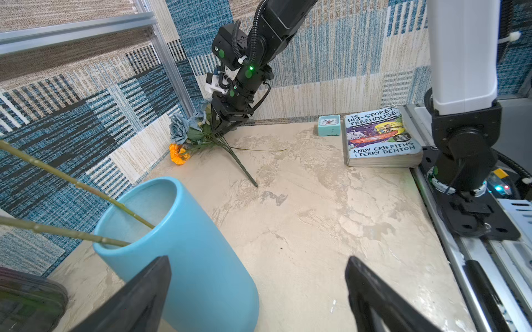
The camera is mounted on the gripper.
Prompt: I'm trying to aim at the light blue vase — tell me the sideways and up/down shift.
Response: About 3.9 cm to the left and 9.9 cm down.

Prompt: How far ahead of the fingertips is the light blue vase, measured along the gripper's pointing direction?
Response: About 3.8 cm.

Prompt: What's the depth of the book in this frame?
Response: Somewhere near 41.7 cm.

Prompt: What direction, left or right, puts the gripper in line with the book?
Response: Should be right.

